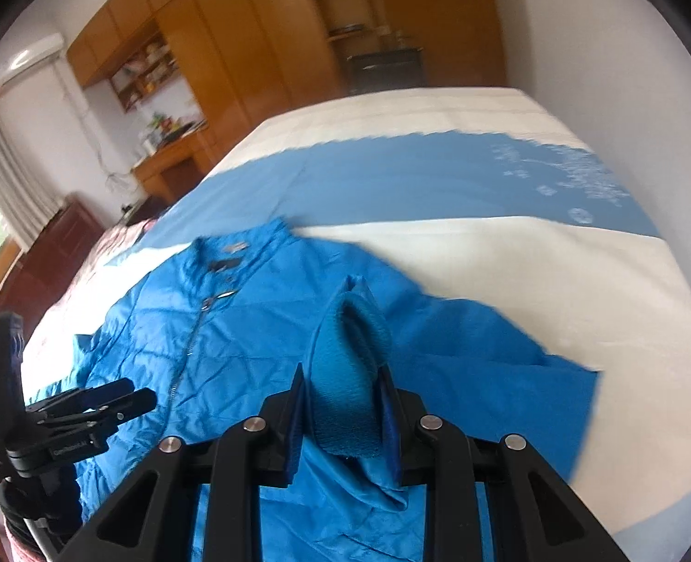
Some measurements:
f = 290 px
Checking: how far is the spot at pixel (457, 278) from my camera right now? Answer in a sentence. -> The spot at pixel (457, 278) is at a depth of 24.6 centimeters.
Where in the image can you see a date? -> I don't see a date.
Tell me the distance between the spot at pixel (178, 314) and the spot at pixel (315, 228). Answer in a sentence. -> The spot at pixel (178, 314) and the spot at pixel (315, 228) sit about 20.3 centimeters from each other.
